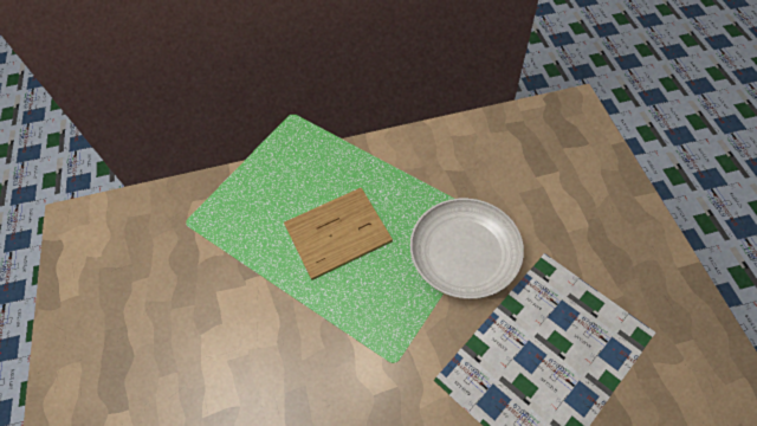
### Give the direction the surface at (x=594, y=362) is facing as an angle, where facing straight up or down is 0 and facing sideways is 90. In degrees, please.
Roughly 0 deg

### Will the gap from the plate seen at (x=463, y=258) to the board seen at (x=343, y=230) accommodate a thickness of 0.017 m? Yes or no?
Yes

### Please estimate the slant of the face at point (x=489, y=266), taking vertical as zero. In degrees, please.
Roughly 90 deg

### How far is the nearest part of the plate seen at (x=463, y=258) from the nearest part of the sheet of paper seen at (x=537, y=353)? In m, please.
Roughly 0.020 m

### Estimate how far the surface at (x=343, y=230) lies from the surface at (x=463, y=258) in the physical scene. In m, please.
Roughly 0.218 m

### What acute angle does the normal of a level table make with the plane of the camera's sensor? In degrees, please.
Roughly 59 deg

